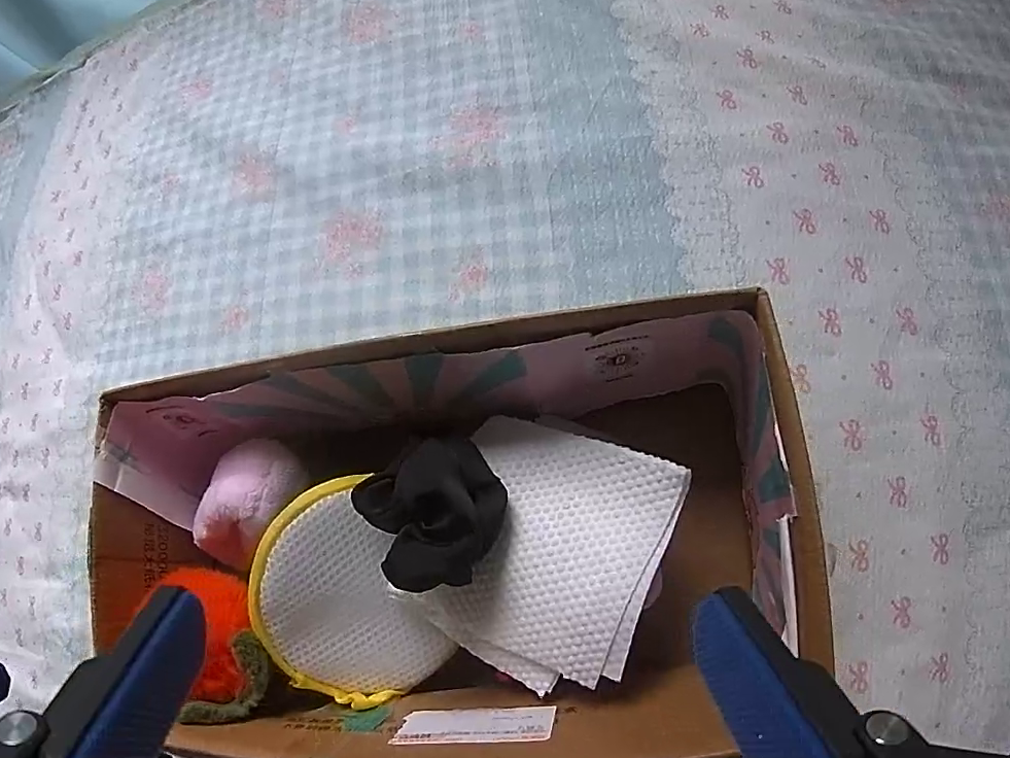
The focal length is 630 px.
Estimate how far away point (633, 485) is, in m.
0.246
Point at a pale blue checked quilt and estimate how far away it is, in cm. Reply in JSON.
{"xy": [547, 128], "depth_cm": 36.7}
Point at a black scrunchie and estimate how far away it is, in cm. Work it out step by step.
Position in the image: (432, 515)
Endpoints: (390, 549), (496, 476)
Span in the image = √((496 − 390)² + (549 − 476)²) = 129 px
True span ≈ 5.3 cm
Distance = focal length × true span / span in the image = 630 × 5.3 / 129 = 25.9 cm
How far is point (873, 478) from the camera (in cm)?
26.5
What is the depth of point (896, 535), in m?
0.255
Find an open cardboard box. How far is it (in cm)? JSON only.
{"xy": [803, 541], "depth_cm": 19.2}
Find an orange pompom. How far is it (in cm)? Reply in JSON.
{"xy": [223, 627], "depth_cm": 27.1}
